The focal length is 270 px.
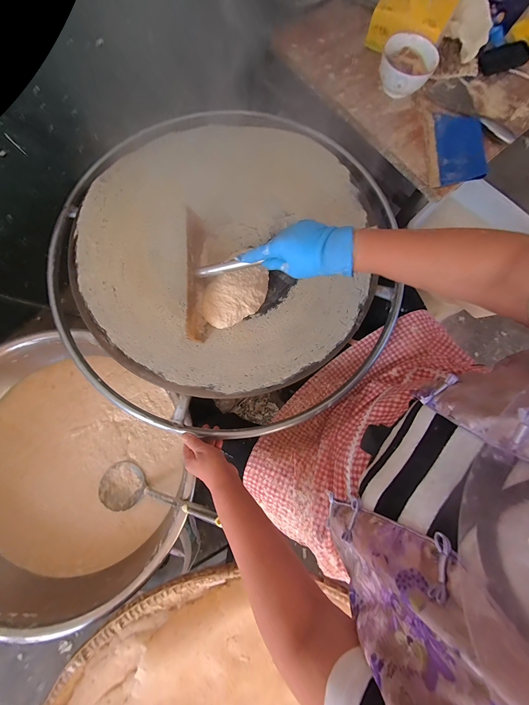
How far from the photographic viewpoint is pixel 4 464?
66.3 cm

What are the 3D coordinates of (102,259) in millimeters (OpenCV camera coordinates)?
(-302, -173, 500)

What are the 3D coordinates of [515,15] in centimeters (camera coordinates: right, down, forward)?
(62.1, -83.3, 66.2)

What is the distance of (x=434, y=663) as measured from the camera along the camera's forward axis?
0.577 ft

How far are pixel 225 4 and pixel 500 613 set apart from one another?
53.15 inches

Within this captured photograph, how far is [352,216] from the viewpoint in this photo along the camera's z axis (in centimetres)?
53.1

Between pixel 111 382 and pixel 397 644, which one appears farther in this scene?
pixel 111 382

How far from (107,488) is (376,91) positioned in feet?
3.84

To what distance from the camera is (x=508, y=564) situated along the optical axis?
0.17 meters

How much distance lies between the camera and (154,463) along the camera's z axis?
0.68 metres

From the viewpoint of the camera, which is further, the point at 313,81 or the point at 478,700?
the point at 313,81

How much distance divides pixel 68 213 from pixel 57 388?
0.43m

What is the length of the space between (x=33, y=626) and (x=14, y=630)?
3.4cm

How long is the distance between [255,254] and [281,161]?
0.948ft

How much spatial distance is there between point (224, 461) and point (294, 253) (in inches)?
13.29

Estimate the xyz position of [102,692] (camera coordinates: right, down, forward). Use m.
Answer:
(-0.307, 0.645, 0.507)

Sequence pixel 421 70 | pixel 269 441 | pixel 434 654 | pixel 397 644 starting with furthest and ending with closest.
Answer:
pixel 421 70 → pixel 269 441 → pixel 397 644 → pixel 434 654

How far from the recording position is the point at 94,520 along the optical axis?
2.135 feet

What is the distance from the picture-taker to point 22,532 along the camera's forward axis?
0.64 meters

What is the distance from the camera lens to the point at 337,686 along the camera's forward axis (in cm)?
23.0

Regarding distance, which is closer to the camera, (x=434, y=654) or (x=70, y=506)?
(x=434, y=654)

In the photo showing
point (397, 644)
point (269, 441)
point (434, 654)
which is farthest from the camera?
point (269, 441)

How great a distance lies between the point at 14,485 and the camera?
65.6 centimetres
